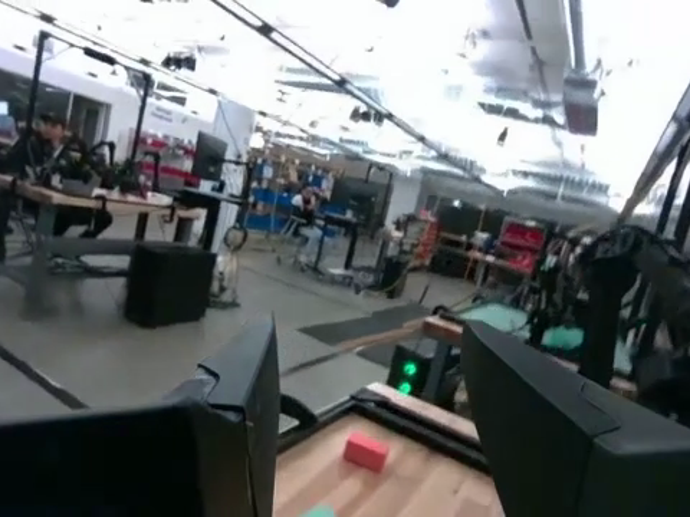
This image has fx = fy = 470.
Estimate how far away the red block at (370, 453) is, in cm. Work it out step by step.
Physical span ≈ 6.2 cm
Endpoints: (347, 444), (386, 460)
Span in pixels = sqrt((386 - 347)^2 + (460 - 444)^2) = 42 px
Depth = focal length * physical span / span in pixels = 470 * 6.2 / 42 = 69.4 cm
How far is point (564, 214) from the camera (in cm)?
488.0
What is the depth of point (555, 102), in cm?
479.9
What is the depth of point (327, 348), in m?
3.501
